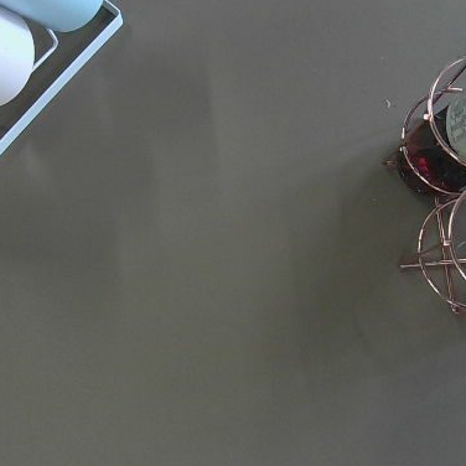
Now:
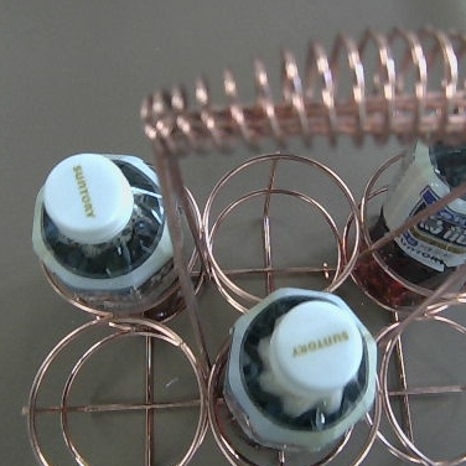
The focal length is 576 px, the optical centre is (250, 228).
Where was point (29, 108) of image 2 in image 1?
[303, 22]
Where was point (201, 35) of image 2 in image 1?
out of view
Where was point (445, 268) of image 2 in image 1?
out of view
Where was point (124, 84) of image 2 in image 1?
out of view
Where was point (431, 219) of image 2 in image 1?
out of view
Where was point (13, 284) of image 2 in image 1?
[317, 174]
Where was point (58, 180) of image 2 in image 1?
out of view
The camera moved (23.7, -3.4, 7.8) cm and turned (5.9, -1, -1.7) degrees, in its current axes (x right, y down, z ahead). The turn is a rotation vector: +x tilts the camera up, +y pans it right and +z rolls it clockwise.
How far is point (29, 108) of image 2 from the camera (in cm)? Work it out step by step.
Same point in image 1: (303, 22)
Lens distortion: small
With the camera's turn undone = (303, 22) rotated by (-5.9, 1, 1.7) degrees = (316, 88)
Disparity in x = 316 - 29 = 287 px
Pixels from centre = 316 - 250 = 66 px
Depth = (focal length × move right - pixels from centre × move ahead) / disparity = (576 × 23.7 - 66 × 7.8) / 287 = (13651.2 - 514.8) / 287 = 13136.4 / 287 = 45.8 cm
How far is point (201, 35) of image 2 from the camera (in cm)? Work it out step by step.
Same point in image 1: out of view, so can't triangulate
Estimated depth ≈ 48.3 cm
